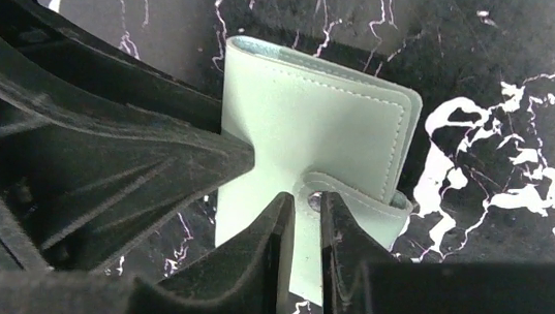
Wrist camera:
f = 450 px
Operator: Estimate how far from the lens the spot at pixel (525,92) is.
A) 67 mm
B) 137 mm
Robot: B
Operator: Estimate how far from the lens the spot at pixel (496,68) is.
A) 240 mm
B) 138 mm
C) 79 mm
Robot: B
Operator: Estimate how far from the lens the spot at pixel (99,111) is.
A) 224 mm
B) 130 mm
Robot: B
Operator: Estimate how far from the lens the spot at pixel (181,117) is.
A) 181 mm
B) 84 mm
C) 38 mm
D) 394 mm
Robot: A
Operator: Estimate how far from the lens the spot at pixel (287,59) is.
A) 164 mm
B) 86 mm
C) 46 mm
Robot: A
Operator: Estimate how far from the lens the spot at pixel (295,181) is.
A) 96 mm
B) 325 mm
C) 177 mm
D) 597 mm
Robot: C
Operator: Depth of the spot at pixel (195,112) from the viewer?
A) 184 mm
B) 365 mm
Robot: A
